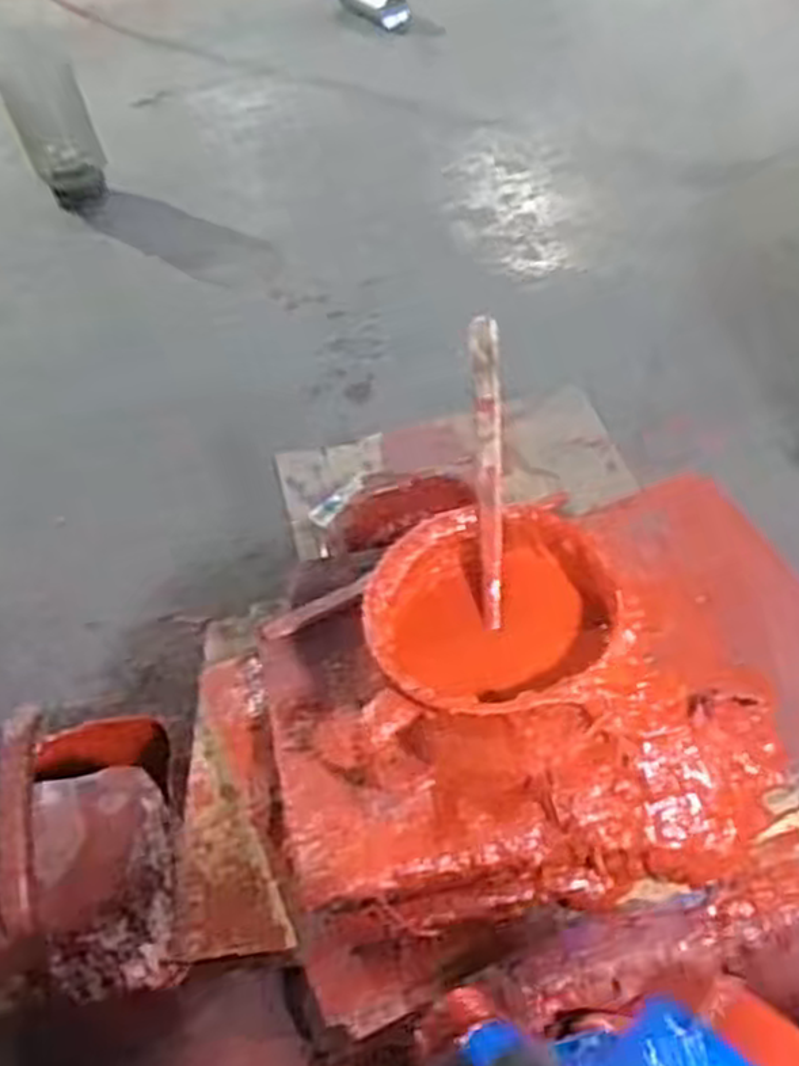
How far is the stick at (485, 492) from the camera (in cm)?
60.6
